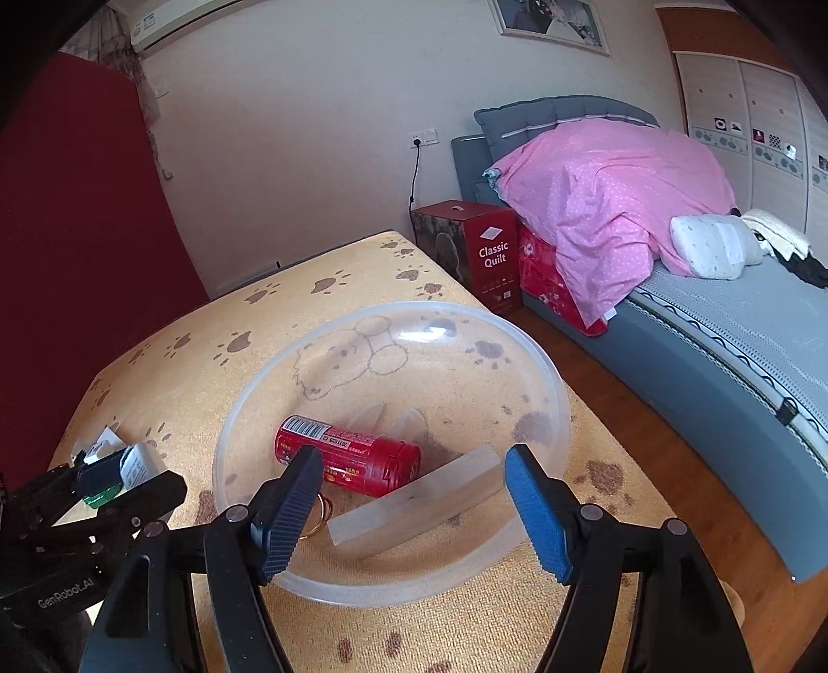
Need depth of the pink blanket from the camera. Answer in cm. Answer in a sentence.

The pink blanket sits about 78.3 cm away.

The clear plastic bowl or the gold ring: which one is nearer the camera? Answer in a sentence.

That would be the gold ring.

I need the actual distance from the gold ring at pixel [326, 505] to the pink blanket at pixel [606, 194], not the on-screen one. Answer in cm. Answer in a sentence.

They're about 110.1 cm apart.

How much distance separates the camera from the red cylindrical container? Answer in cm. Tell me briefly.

Roughly 15.6 cm.

